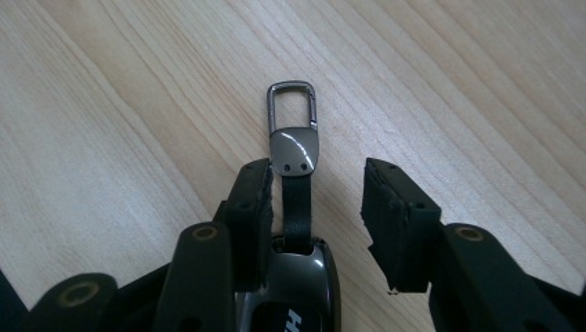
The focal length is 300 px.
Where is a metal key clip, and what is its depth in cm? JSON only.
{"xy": [293, 140], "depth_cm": 12.6}
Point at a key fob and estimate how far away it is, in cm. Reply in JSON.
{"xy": [293, 306], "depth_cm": 11.0}
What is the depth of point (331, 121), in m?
0.136
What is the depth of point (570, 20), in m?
0.137
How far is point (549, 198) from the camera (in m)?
0.130
